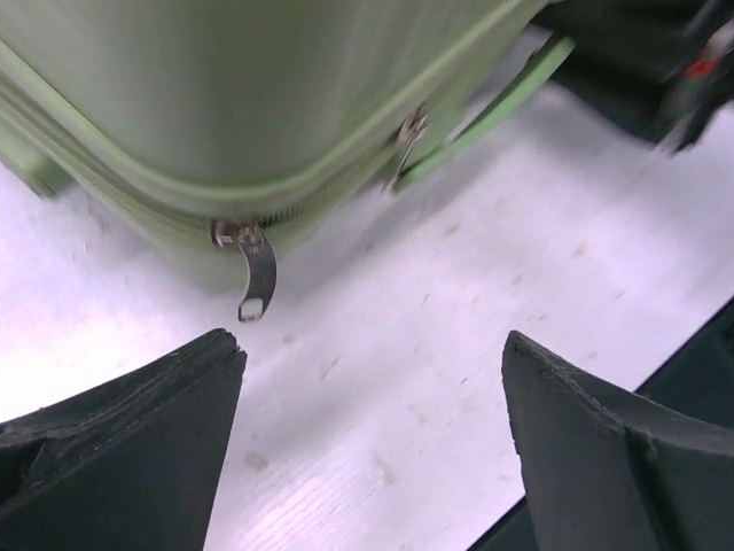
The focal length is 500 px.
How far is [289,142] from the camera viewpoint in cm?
14.0

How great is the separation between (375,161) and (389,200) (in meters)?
0.102

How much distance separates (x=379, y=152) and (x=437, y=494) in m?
0.190

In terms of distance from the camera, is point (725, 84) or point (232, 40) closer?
point (232, 40)

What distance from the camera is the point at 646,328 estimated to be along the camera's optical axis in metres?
0.340

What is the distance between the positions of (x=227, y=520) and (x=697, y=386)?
32.1 cm

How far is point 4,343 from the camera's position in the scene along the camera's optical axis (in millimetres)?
233

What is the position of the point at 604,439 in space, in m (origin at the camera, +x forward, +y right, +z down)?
(0.075, 0.037, 0.025)

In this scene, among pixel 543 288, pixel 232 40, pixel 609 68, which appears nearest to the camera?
pixel 232 40

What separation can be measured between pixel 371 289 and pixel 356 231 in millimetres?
36

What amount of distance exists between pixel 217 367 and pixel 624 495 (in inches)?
3.82

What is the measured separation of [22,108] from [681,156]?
430mm

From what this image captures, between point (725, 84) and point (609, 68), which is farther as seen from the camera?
point (609, 68)

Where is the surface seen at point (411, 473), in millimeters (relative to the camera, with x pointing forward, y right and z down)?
(272, 25, 110)

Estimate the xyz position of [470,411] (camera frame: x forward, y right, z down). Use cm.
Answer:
(29.0, 6.2, 8.0)

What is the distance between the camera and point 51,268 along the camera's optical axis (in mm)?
246

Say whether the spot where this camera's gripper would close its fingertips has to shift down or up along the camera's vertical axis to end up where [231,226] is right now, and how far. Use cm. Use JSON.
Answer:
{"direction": "up", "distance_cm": 3.5}

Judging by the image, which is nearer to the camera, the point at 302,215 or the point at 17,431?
the point at 17,431

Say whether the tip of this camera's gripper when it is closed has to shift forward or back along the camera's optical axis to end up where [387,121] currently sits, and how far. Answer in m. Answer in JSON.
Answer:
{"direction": "forward", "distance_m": 0.028}

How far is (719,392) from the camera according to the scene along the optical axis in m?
0.343

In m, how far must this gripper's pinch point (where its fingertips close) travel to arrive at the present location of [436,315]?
0.154

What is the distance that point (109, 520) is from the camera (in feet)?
0.267

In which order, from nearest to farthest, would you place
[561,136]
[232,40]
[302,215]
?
[232,40] → [302,215] → [561,136]

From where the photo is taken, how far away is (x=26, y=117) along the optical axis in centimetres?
15.9

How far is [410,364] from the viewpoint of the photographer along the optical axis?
0.286 meters

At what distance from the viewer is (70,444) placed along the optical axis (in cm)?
7.2

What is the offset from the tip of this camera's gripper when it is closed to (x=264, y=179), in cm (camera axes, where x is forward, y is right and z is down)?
(0.1, -3.1, -4.7)
